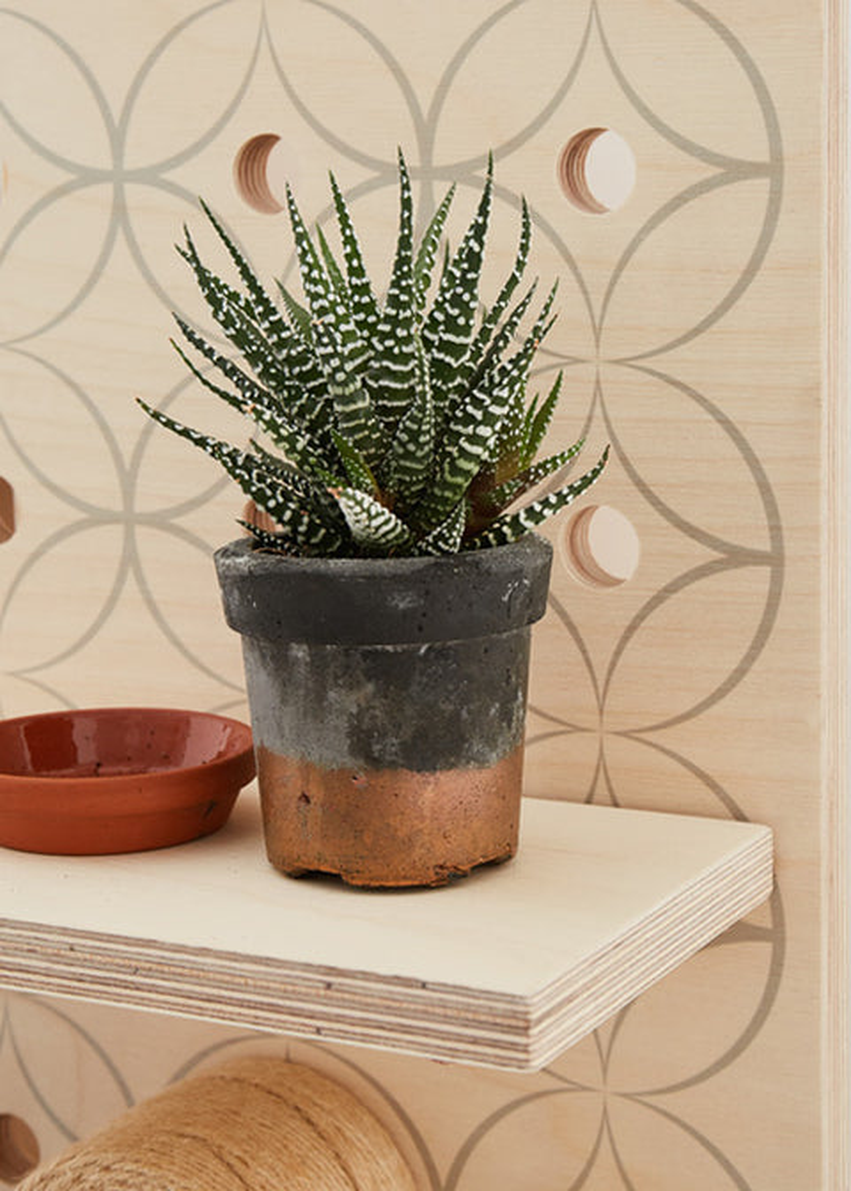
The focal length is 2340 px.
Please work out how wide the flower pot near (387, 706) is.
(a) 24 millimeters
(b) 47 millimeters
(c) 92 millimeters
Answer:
c
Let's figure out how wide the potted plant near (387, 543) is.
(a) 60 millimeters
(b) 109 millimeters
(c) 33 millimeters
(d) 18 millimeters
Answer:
b
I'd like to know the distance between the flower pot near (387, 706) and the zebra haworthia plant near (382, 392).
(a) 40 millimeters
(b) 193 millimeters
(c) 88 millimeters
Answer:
c
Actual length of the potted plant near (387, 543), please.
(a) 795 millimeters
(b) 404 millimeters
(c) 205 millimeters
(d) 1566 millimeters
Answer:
c
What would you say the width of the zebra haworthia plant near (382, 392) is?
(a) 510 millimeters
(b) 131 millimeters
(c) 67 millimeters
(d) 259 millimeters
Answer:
b
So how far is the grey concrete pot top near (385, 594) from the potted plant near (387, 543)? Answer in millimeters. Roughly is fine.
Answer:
15 millimeters
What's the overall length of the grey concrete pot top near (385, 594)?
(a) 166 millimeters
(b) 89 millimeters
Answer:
b
